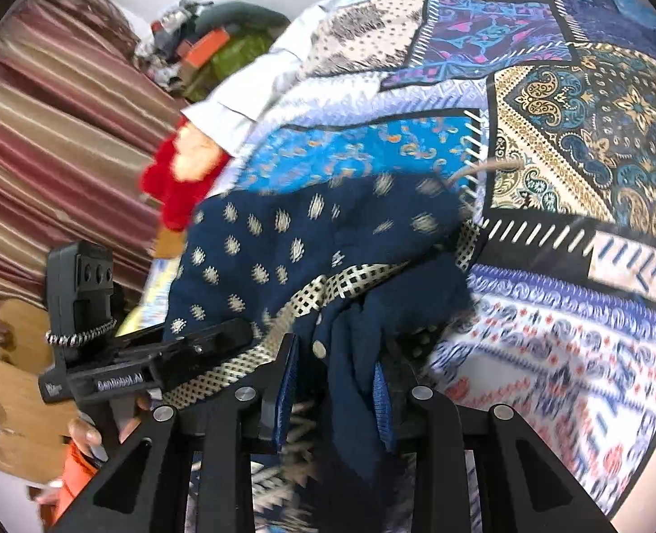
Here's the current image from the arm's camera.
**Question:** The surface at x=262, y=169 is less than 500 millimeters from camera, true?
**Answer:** Yes.

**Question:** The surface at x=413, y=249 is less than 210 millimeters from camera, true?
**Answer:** Yes.

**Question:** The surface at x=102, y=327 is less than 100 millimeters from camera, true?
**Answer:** No.

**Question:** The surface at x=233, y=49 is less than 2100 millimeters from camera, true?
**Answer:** Yes.

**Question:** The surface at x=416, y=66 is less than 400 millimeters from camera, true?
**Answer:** Yes.

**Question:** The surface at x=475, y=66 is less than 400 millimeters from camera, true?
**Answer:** Yes.

